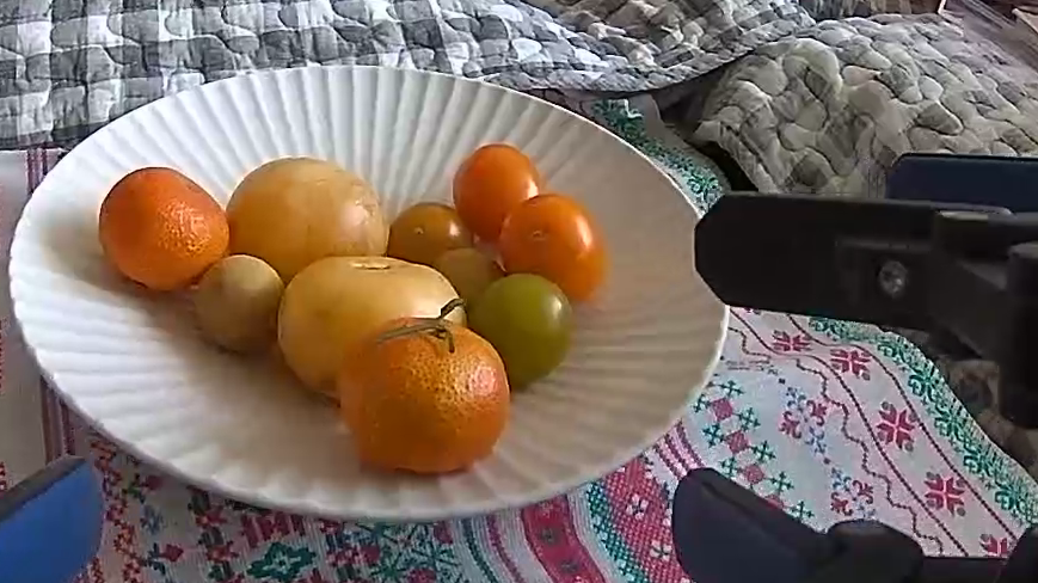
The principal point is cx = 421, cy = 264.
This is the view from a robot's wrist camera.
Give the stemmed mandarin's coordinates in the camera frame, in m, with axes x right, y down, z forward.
(0.008, 0.028, 0.189)

